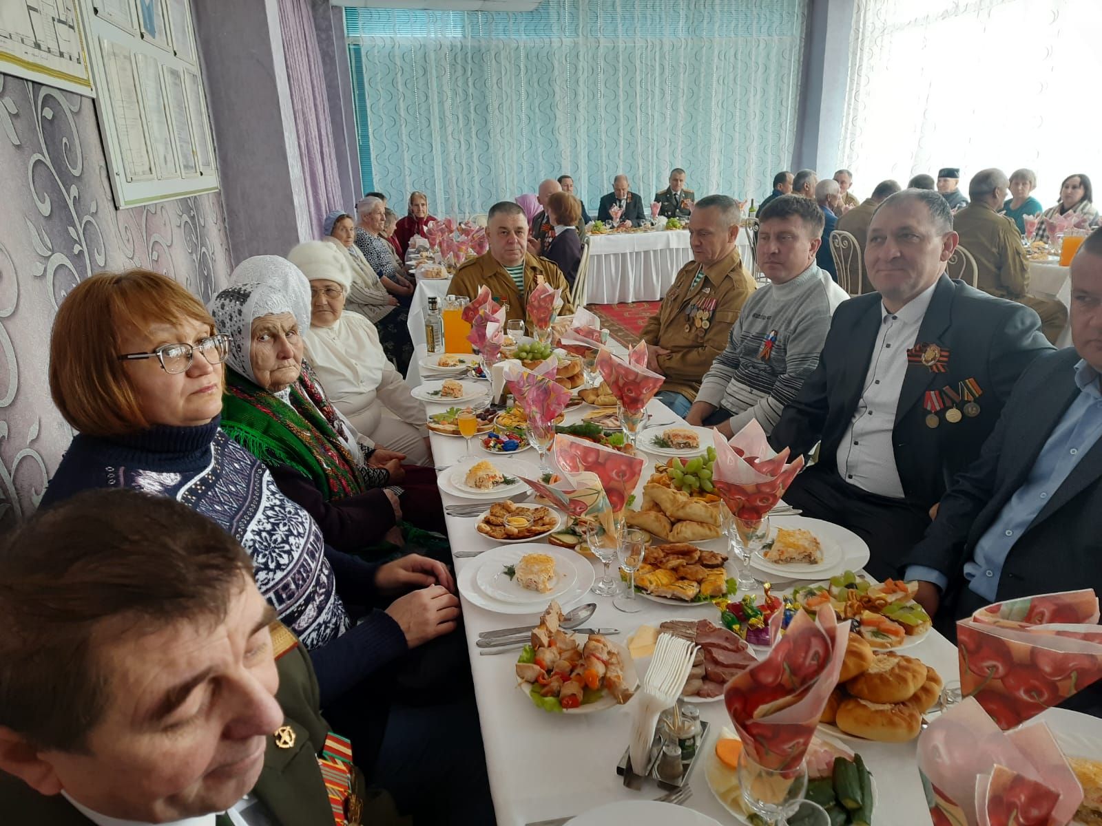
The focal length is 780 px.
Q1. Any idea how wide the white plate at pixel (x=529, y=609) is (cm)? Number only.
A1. 22.6

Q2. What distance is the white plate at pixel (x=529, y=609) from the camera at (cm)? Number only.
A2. 125.4

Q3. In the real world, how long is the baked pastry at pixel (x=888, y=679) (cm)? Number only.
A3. 10.2

